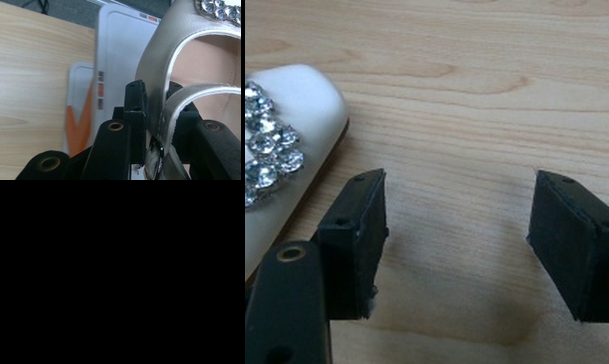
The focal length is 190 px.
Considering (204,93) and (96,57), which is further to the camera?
(96,57)

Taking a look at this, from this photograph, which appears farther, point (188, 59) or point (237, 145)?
point (188, 59)

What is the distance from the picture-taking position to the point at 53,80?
33.2 cm

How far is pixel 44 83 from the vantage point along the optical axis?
12.77 inches

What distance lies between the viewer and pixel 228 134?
65 mm

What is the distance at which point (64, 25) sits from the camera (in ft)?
1.207

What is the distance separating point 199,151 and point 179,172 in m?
0.014

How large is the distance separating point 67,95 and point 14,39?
12.5 centimetres

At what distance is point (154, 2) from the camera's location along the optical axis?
1.402 m

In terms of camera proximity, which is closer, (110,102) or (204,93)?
(204,93)

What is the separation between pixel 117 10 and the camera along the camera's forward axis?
20.6 cm

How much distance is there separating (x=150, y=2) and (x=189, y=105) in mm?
1464

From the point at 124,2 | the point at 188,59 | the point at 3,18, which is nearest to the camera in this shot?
the point at 188,59

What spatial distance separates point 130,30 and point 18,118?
0.214 metres

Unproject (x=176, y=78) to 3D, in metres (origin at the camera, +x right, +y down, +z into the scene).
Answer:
(0.041, -0.009, 0.136)

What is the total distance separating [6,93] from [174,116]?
0.293 meters

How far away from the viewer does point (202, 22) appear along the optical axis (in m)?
0.109

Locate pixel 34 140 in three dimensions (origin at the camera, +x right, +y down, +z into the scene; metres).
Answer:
(-0.129, 0.076, 0.296)

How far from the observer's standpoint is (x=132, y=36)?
8.11 inches

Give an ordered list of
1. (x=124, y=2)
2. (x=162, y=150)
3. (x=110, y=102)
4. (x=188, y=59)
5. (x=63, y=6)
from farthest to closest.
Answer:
(x=124, y=2) > (x=63, y=6) > (x=110, y=102) > (x=188, y=59) > (x=162, y=150)

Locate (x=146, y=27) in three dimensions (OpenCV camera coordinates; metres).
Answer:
(0.030, -0.072, 0.218)

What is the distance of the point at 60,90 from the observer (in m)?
0.332

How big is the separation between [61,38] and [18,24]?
0.230 ft
